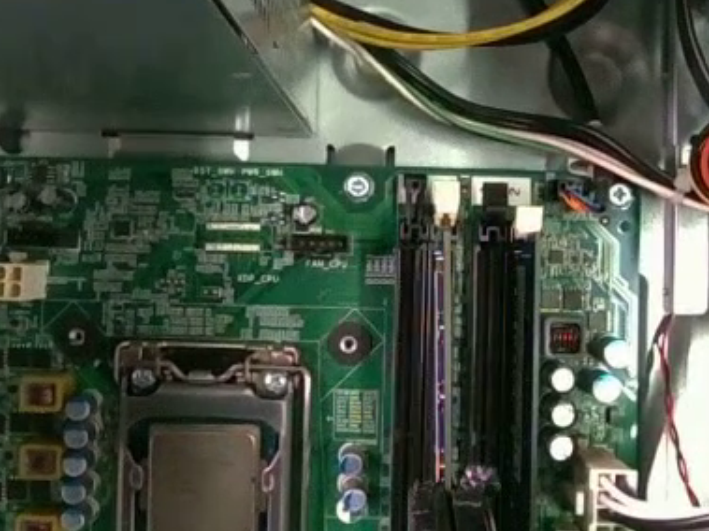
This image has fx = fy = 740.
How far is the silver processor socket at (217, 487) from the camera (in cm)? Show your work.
Real size ≈ 3.0 cm
Edges: (146, 487), (259, 487)
Size in pixels = 259 − 146 = 113 px
Distance from the camera = focal length × real size / size in pixels = 740 × 3.0 / 113 = 19.6 cm
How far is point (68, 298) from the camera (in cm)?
20.5
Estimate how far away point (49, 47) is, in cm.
12.3
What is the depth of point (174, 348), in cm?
20.2
